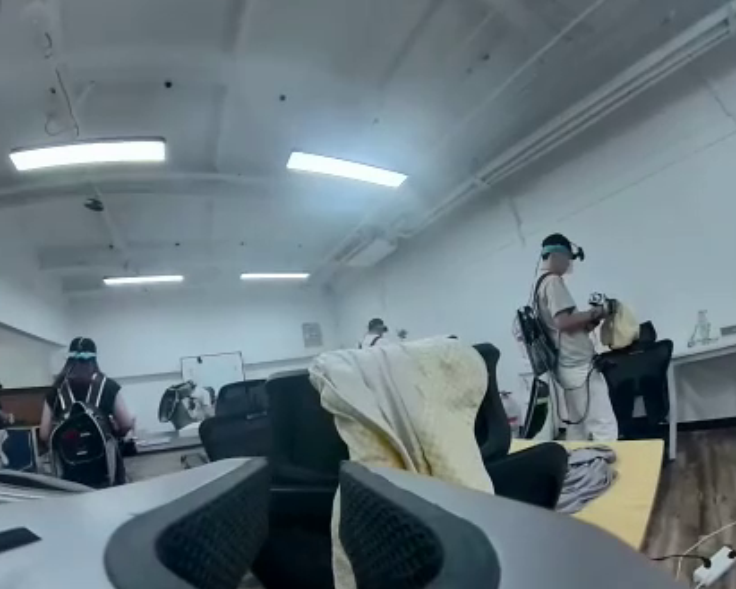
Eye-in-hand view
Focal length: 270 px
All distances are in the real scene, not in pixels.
d(the point at x=54, y=287, the point at x=332, y=213):
5.19 metres
farther from lens, the point at x=550, y=409 or the point at x=323, y=457:
the point at x=550, y=409
estimated depth of the point at x=287, y=111:
2.60 metres
the point at x=332, y=213 z-depth:
4.39 metres
